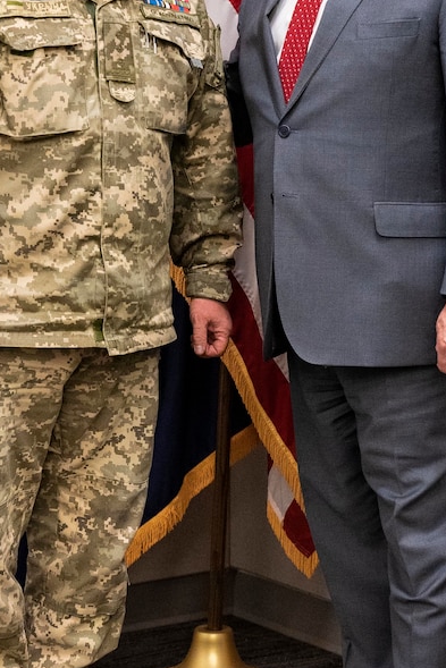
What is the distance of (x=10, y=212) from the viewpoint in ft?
7.67

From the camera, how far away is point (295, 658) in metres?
3.34

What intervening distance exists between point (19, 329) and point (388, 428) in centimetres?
61

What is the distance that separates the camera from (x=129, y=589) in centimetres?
353

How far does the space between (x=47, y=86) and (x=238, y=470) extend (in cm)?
150

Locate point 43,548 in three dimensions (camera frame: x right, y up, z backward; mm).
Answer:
(-306, -366, -2536)

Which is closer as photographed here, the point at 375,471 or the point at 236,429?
the point at 375,471

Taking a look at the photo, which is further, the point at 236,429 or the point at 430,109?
the point at 236,429

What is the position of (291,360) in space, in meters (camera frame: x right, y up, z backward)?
(0.12, -0.04, -2.55)

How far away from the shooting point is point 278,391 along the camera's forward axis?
3072 mm

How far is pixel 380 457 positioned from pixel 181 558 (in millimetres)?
1321

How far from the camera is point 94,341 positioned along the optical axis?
237cm

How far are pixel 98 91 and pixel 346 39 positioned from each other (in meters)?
0.41

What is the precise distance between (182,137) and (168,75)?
7.1 inches

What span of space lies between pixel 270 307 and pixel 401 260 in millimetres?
283

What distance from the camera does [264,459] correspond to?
11.8 feet

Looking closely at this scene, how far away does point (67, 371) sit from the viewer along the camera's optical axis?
2.40 meters

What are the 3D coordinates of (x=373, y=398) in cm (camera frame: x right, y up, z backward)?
(24, -10, -237)

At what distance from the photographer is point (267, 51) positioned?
2.47m

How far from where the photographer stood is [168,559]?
3579 mm
